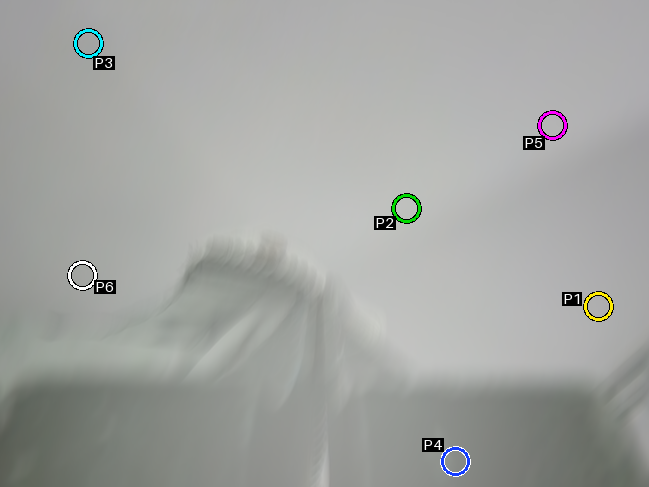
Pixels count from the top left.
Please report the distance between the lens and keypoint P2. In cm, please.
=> 35.5
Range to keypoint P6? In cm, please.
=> 35.9
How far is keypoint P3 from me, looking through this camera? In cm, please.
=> 28.3
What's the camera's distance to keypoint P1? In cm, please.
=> 41.3
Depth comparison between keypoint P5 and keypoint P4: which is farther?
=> keypoint P5
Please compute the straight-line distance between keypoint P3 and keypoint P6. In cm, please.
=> 18.0
